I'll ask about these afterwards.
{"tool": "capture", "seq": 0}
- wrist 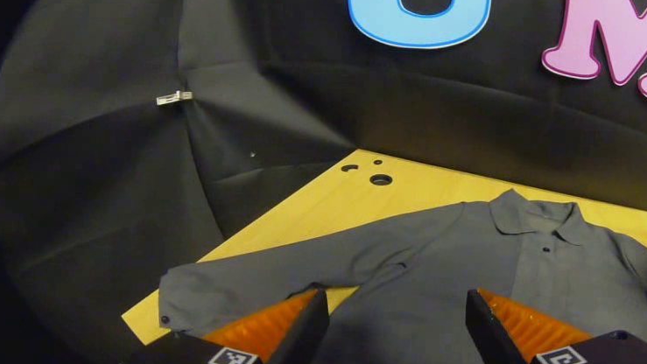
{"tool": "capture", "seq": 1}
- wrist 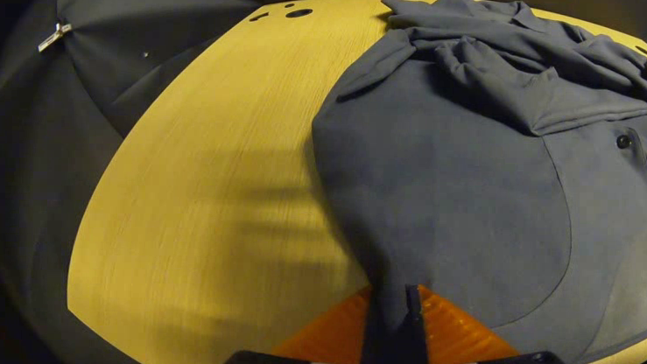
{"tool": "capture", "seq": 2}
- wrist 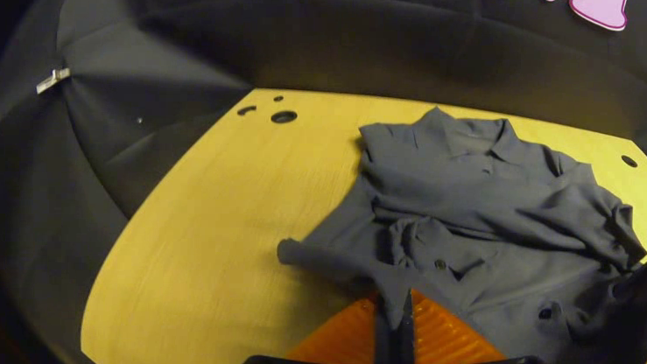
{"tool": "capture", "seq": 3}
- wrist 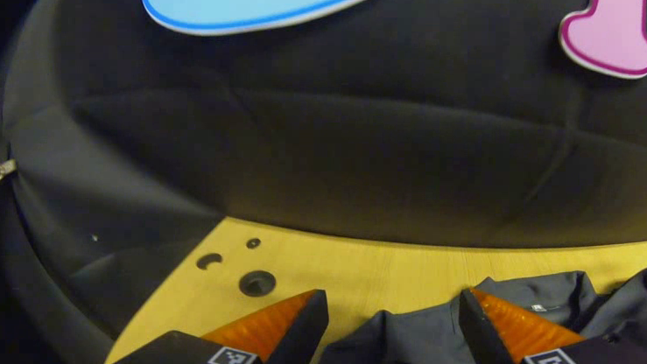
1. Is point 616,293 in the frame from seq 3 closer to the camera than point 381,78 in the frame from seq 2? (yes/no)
Yes
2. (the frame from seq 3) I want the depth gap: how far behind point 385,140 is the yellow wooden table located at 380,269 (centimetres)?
10.4
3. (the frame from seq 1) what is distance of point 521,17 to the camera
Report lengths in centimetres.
32.2
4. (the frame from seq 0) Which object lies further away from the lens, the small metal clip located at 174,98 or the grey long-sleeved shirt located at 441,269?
small metal clip
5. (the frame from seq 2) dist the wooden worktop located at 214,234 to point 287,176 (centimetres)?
14.1
